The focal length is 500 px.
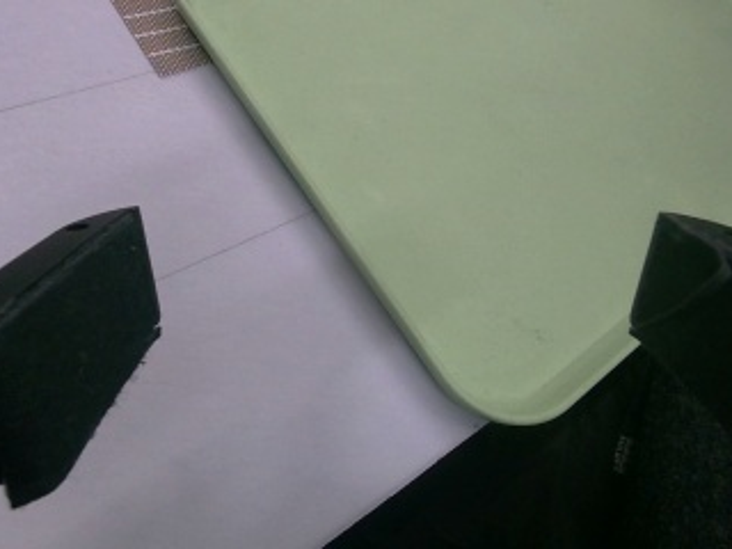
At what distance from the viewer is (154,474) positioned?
0.150 metres

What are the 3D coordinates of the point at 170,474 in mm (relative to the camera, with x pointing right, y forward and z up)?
(-60, 151, -62)

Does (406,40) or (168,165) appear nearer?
(168,165)

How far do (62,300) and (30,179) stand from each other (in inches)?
5.75

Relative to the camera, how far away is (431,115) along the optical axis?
0.782 feet

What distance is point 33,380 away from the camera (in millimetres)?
60

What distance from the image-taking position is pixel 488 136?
0.242 meters

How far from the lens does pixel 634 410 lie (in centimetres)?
25.0

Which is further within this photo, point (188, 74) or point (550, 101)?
point (550, 101)

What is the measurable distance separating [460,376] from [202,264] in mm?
105

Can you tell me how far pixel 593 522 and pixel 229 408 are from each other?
184 millimetres

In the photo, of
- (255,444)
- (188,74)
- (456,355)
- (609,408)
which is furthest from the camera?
(609,408)

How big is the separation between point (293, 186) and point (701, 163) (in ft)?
0.738

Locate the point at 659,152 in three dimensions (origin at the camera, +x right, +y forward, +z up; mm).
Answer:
(159, 268, 66)

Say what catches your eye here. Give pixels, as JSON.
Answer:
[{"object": "mat", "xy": [158, 17]}]

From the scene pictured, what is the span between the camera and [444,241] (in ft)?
0.688

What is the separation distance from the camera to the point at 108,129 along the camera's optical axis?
0.196 m

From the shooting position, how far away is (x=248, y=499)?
153 mm
